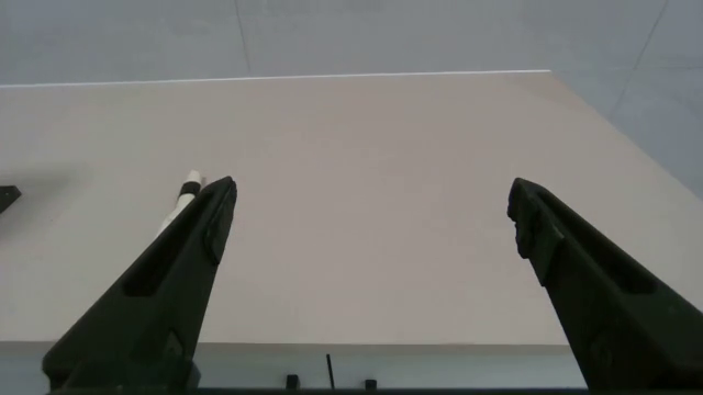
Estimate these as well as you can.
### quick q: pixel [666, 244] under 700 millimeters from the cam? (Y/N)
Y

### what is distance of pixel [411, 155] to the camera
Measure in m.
roughly 0.458 meters

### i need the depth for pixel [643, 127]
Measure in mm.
roughly 824 millimeters

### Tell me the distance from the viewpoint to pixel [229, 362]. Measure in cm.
roughly 30.3 centimeters

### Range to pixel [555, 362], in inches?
roughly 12.0 inches

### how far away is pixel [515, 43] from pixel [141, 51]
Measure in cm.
roughly 74.9 centimeters

